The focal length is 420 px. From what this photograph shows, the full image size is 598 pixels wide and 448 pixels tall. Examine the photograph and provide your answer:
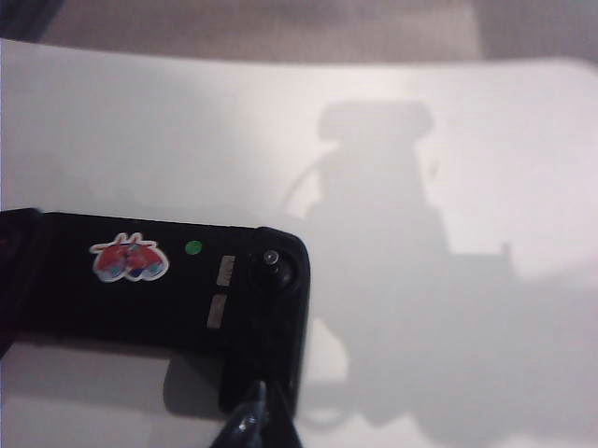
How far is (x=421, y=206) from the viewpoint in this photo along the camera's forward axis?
30.4 cm

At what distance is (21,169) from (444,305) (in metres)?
0.330

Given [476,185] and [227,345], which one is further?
[476,185]

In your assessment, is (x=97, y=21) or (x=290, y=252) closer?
(x=290, y=252)

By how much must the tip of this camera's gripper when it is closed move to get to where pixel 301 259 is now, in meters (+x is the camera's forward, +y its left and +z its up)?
(0.150, -0.007, 0.016)

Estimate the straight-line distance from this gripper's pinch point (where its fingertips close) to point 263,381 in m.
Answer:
0.125

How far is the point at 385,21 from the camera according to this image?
1509mm

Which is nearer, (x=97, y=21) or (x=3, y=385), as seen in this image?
(x=3, y=385)

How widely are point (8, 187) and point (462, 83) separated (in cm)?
37.2

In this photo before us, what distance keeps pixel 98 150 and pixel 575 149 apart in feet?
1.211

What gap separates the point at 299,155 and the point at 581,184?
207 mm

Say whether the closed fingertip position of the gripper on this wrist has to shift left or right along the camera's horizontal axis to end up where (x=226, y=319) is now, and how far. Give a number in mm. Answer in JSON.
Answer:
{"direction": "left", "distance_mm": 33}

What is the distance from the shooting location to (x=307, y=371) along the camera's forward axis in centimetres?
25.2

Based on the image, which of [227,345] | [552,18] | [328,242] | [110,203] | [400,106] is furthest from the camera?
[552,18]

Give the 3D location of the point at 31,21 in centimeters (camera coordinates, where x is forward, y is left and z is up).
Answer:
(152.4, 98.3, 72.7)

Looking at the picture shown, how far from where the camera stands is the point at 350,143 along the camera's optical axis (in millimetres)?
335

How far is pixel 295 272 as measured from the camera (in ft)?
0.788

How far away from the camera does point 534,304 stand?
0.874 feet

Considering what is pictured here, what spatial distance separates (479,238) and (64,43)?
1.711 meters

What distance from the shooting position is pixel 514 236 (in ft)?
0.951

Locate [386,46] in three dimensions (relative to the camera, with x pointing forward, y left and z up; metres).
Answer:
(1.447, -0.278, 0.599)

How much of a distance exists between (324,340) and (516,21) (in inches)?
63.84

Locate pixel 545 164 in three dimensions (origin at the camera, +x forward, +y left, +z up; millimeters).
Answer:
(317, -179, 43)

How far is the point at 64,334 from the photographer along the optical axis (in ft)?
0.780

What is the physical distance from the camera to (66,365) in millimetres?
258

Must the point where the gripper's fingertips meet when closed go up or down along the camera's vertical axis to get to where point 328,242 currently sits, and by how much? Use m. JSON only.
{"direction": "up", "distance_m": 0.024}

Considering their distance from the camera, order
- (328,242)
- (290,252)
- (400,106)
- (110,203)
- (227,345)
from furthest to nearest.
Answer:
(400,106) → (110,203) → (328,242) → (290,252) → (227,345)
